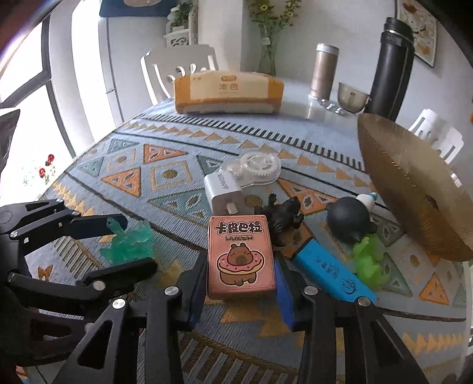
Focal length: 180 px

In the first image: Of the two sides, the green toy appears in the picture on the left.
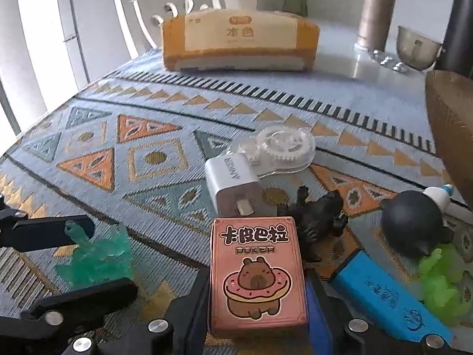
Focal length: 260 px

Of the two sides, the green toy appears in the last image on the left.
